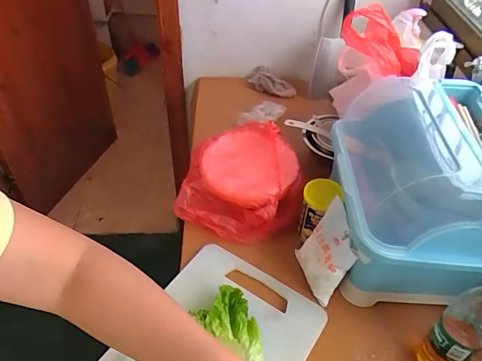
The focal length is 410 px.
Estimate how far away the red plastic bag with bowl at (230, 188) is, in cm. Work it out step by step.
Endpoints: (181, 185), (303, 185)
Physical size ≈ 26.2 cm
Size in the image = 303 − 181 = 122 px
Depth = focal length × physical size / size in the image = 410 × 26.2 / 122 = 88.0 cm
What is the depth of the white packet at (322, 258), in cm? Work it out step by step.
Endpoints: (338, 196), (324, 307)
Physical size ≈ 19.5 cm
Size in the image = √((338 − 324)² + (307 − 196)²) = 112 px
Depth = focal length × physical size / size in the image = 410 × 19.5 / 112 = 71.4 cm
